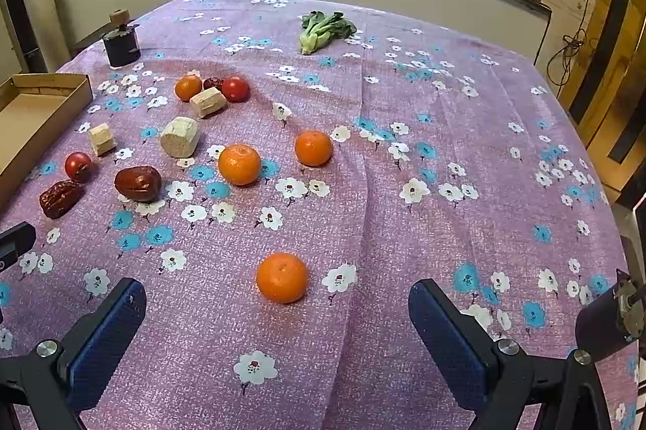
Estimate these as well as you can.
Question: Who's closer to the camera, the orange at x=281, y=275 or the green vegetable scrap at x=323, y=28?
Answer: Of the two, the orange at x=281, y=275 and the green vegetable scrap at x=323, y=28, the one nearest the camera is the orange.

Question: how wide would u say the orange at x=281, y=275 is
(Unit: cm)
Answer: A grasp on the orange at x=281, y=275 requires a jaw opening of about 3.2 cm.

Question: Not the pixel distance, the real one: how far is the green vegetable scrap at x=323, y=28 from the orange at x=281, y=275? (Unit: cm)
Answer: In the real scene, the green vegetable scrap at x=323, y=28 and the orange at x=281, y=275 are separated by 41.2 cm, point to point.

